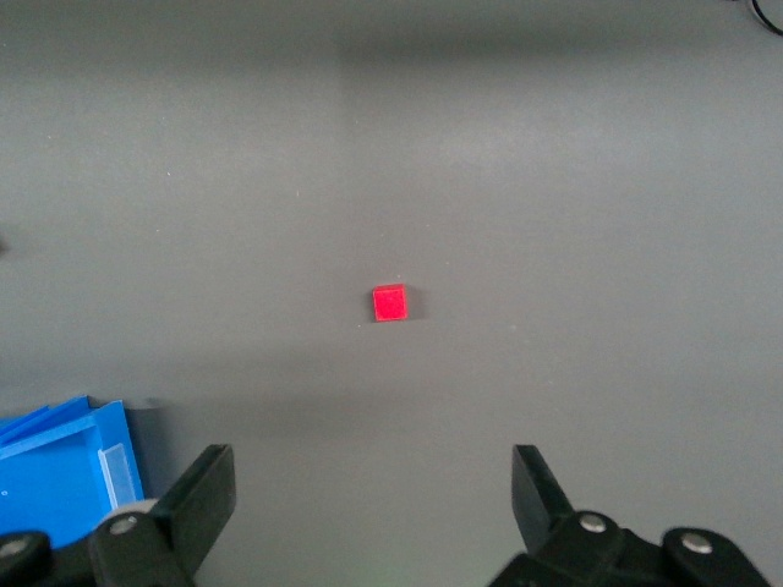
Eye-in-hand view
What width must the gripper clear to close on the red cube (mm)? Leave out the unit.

37

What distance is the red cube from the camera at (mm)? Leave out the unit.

551

